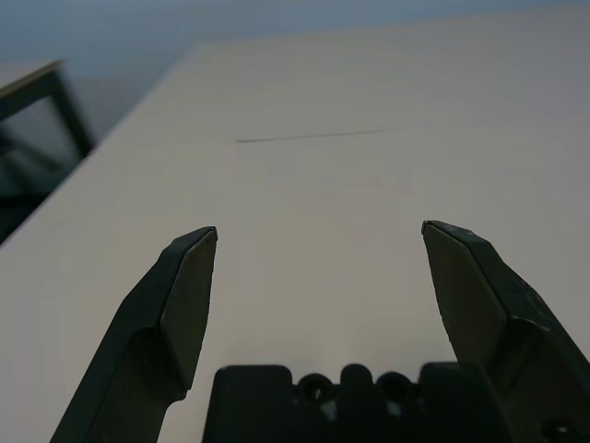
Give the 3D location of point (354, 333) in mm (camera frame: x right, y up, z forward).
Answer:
(37, -70, 229)

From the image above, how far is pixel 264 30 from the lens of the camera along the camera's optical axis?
3.208 feet

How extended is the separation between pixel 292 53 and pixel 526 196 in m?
0.64

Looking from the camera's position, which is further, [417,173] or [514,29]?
[514,29]

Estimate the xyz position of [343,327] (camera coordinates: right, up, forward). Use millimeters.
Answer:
(31, -67, 233)

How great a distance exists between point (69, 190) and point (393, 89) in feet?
1.53

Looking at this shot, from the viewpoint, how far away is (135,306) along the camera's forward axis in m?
0.08

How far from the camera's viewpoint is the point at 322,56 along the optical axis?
75.3cm

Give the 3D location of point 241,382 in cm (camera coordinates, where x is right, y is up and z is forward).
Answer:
(-0.9, -2.8, 6.2)

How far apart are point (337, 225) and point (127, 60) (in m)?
1.16

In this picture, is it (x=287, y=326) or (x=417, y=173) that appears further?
(x=417, y=173)

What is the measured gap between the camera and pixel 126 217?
35.3 centimetres

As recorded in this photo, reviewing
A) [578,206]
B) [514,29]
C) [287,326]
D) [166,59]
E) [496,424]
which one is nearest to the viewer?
[496,424]

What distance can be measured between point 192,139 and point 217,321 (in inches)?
12.36

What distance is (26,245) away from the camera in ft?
1.09

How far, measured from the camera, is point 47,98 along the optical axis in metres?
1.03

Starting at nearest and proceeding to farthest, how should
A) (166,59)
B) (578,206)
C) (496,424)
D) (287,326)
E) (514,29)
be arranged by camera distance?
(496,424), (287,326), (578,206), (514,29), (166,59)

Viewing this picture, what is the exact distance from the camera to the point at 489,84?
0.54 metres

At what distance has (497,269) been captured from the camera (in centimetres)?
8.9

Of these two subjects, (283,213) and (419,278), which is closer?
(419,278)

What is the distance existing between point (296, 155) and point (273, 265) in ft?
0.60

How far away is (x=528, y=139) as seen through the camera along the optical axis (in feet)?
1.31

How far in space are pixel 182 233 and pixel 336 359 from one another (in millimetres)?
180
